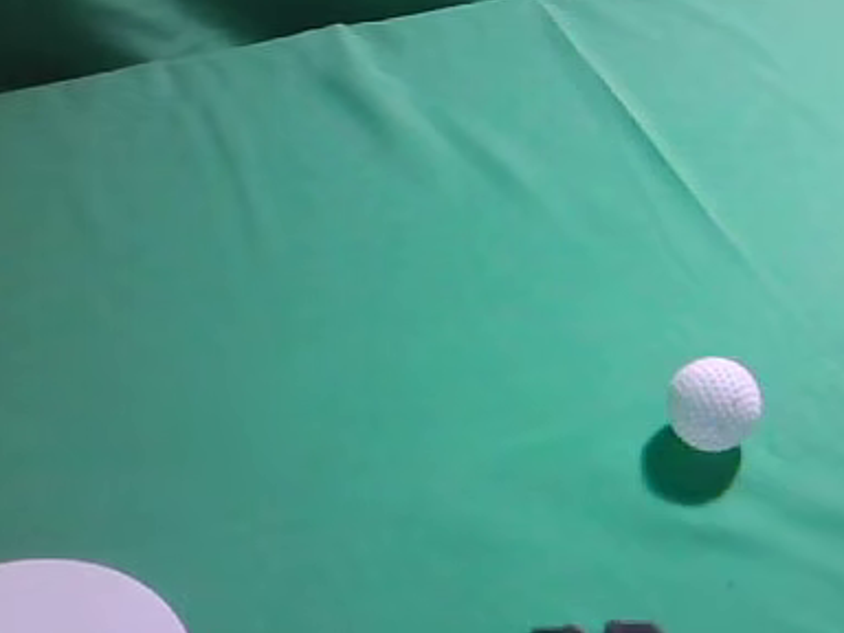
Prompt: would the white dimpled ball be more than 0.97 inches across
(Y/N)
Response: Y

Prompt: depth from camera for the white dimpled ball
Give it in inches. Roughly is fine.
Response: 17

